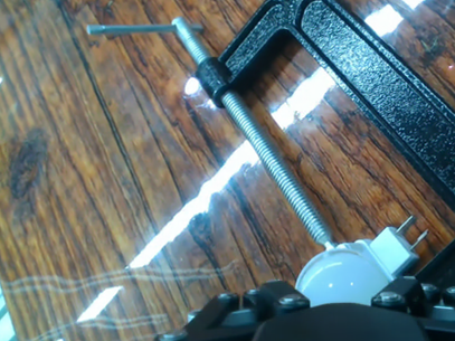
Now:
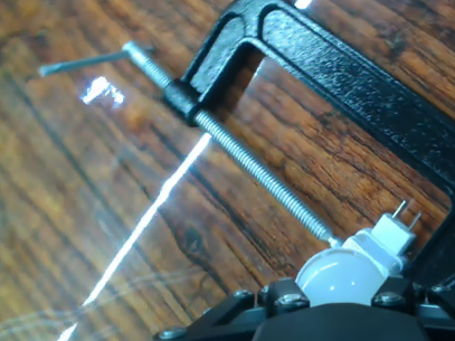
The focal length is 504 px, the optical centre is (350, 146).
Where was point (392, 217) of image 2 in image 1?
[396, 232]
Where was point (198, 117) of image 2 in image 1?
[224, 98]
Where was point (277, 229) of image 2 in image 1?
[281, 225]
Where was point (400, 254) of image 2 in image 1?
[396, 274]
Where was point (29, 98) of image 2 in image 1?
[88, 63]
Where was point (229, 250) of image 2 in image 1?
[232, 239]
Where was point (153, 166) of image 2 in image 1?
[181, 142]
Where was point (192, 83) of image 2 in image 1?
[227, 63]
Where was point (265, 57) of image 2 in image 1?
[301, 47]
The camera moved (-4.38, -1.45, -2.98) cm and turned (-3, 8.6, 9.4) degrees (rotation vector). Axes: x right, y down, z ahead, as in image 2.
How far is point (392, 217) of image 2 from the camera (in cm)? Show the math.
Same point in image 1: (396, 232)
Lens distortion: small
Corrected for the turn = (396, 232) rotated by (3, -8.6, -9.4) degrees = (332, 202)
Shift in x = 332 - 392 = -60 px
Pixels from centre = 332 - 350 = -18 px
Depth = (focal length * move right - pixels from centre * move ahead) / shift = (504 * (-4.38) - (-18) * (-2.98)) / (-60) = (-2207.52 - 53.64) / (-60) = -2261.16 / (-60) = 37.7 cm
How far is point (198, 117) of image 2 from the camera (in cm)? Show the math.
Same point in image 1: (224, 98)
Lens distortion: small
Corrected for the turn = (224, 98) rotated by (3, -8.6, -9.4) degrees = (130, 97)
Shift in x = 130 - 198 = -68 px
Pixels from centre = 130 - 350 = -220 px
Depth = (focal length * move right - pixels from centre * move ahead) / shift = (504 * (-4.38) - (-220) * (-2.98)) / (-68) = (-2207.52 - 655.6) / (-68) = -2863.12 / (-68) = 42.1 cm
